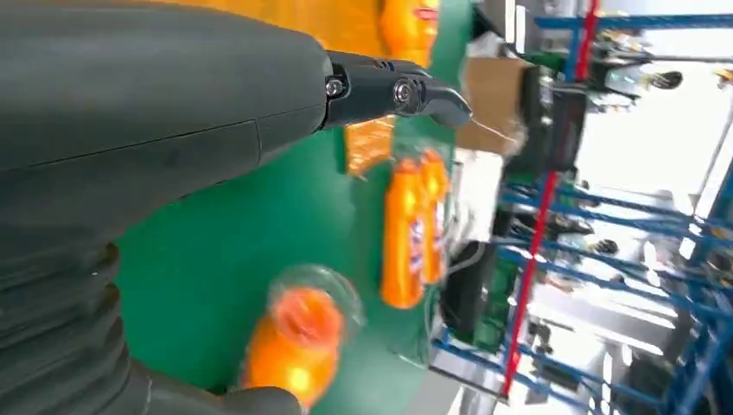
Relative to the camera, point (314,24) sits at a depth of 15.7 in.
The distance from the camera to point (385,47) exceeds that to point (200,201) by 6.5 in.
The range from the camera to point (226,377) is 16.4 in.
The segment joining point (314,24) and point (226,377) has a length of 15.9 in.
